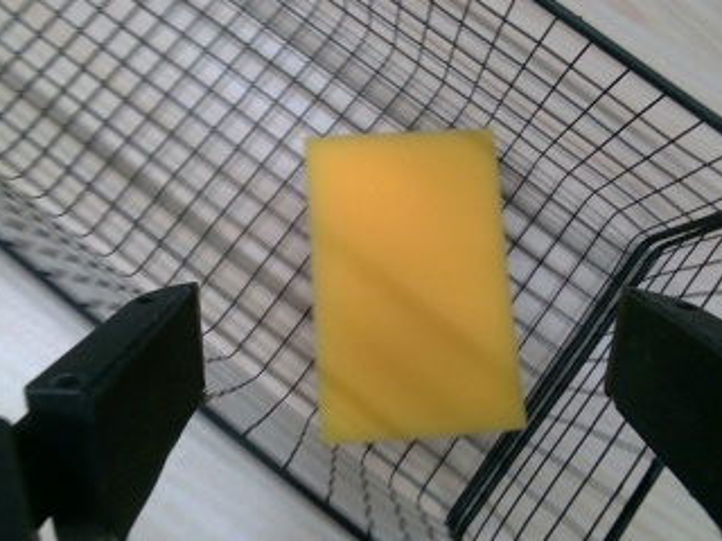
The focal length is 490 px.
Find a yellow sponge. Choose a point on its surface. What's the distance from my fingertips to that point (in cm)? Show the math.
Where the fingertips would meet: at (394, 298), depth ≈ 11.2 cm
Yellow sponge: at (418, 373), depth ≈ 16.1 cm
Forward = object depth - fingertip depth = 16.1 - 11.2 = 4.9 cm
Right of the fingertips ≈ 1.2 cm
Down from the fingertips ≈ 2.7 cm
Total distance = sqrt(forward^2 + right^2 + down^2) = sqrt(4.9^2 + 1.2^2 + 2.7^2) = 5.7 cm
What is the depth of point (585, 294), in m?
0.203
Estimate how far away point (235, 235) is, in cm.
20.3
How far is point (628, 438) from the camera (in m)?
0.195
